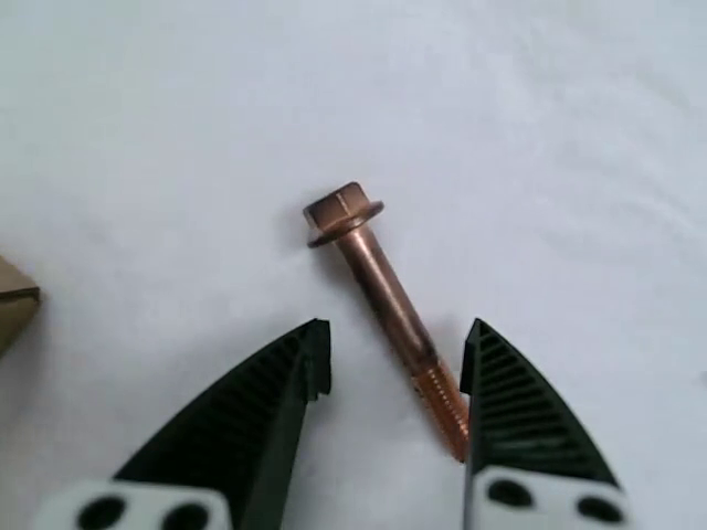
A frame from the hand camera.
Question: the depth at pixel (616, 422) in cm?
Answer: Roughly 13 cm

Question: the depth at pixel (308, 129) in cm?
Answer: Roughly 14 cm

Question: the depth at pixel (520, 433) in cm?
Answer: Roughly 9 cm

